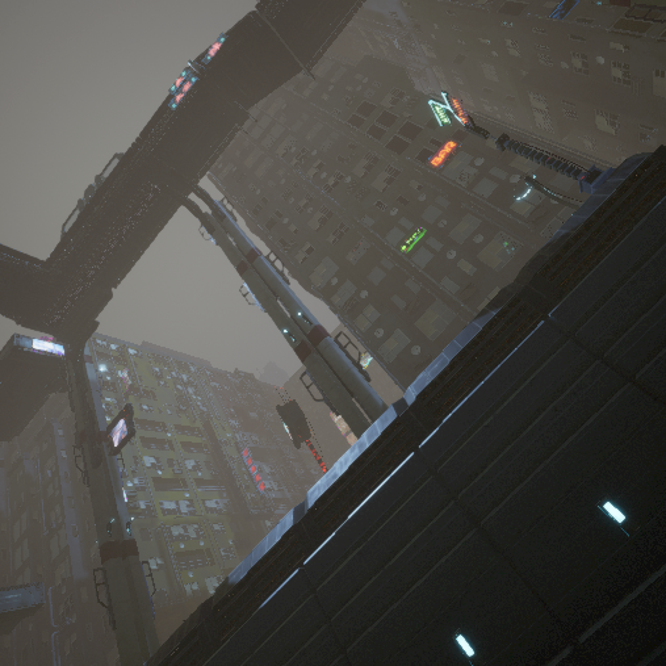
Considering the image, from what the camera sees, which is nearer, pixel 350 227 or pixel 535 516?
pixel 535 516

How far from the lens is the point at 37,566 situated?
4282 centimetres

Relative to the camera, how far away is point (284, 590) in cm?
1570

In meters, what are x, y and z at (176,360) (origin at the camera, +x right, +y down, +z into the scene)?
(-26.92, 4.46, 72.43)

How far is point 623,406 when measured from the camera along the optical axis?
38.3ft

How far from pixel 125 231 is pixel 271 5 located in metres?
19.8

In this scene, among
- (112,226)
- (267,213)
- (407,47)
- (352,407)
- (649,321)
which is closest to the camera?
(649,321)

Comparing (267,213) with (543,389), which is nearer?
(543,389)

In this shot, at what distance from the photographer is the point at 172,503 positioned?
4848 centimetres

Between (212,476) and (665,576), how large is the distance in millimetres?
53472

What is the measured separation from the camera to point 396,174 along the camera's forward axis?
110ft

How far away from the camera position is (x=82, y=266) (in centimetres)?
3356

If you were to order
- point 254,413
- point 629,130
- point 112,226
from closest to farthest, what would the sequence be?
1. point 629,130
2. point 112,226
3. point 254,413

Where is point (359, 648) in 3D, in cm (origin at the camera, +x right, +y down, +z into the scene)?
(79, 964, 1375)

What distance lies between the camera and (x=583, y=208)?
14.5m

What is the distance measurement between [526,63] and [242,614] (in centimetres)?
4089

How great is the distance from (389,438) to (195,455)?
48.0 metres

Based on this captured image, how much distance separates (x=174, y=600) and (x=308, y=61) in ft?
154

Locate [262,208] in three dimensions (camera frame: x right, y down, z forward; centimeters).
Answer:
(-684, -1209, 3945)

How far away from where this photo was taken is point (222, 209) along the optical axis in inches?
1302

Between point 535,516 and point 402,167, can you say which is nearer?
point 535,516

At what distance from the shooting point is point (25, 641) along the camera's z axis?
39.3m

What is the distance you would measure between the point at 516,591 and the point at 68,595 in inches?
1620
